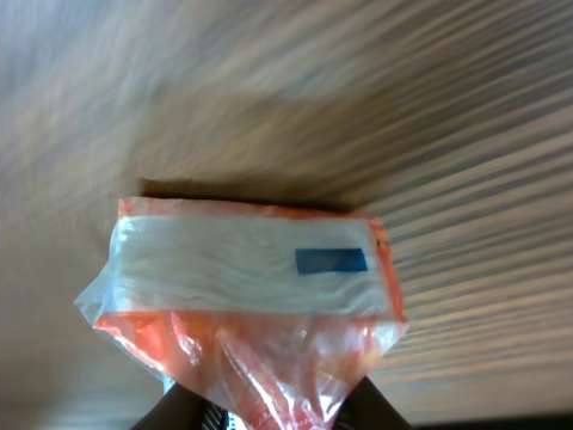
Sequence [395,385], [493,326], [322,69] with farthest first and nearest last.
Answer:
1. [395,385]
2. [493,326]
3. [322,69]

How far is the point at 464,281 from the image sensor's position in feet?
0.354

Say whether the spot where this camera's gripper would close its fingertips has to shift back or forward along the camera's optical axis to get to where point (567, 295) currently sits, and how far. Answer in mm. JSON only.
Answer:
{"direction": "forward", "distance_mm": 18}

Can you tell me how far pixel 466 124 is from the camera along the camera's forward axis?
0.068 m

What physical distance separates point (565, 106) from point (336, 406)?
6.4 cm

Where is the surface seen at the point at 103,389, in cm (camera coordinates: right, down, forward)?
(-9.5, 9.1, 19.7)

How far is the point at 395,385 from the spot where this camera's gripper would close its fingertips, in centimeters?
10.9

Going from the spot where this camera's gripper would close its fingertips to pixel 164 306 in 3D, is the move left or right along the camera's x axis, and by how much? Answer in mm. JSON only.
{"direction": "left", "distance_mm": 18}

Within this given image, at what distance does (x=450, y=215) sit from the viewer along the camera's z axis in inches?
3.40

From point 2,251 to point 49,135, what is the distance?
0.050 m

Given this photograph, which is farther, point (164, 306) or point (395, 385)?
point (395, 385)

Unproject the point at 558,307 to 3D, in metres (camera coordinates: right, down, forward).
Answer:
(0.082, 0.028, 0.118)

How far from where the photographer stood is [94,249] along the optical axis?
99mm

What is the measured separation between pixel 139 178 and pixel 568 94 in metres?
0.078

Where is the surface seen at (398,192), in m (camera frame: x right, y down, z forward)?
(0.023, -0.005, 0.081)

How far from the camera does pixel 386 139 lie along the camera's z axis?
7.0 centimetres

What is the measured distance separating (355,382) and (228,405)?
23 millimetres

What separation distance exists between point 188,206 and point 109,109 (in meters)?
0.023

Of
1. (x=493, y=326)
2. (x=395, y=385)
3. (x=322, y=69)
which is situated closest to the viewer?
(x=322, y=69)

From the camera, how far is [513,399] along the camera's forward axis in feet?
0.634

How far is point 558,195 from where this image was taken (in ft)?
0.266

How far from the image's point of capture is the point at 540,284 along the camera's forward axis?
108mm

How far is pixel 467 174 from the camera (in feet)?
0.253

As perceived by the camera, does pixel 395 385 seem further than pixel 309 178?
Yes

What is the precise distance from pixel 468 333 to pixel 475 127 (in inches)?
3.59

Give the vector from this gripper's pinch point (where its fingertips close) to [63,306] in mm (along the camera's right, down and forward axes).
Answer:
(-70, -4, 29)

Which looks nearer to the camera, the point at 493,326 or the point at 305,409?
the point at 305,409
